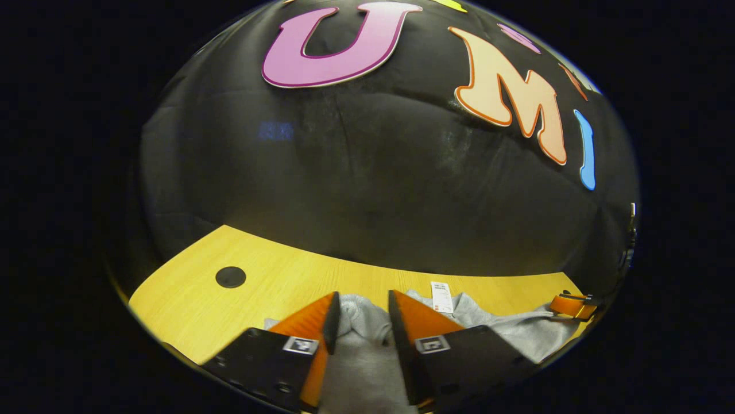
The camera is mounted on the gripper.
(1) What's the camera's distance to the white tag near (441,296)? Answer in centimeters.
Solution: 26.0
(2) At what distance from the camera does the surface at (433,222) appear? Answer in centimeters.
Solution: 29.6
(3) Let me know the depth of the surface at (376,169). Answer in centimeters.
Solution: 26.4
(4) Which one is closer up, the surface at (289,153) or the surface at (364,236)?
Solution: surface at (289,153)
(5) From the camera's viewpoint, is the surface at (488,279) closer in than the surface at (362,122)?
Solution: nope
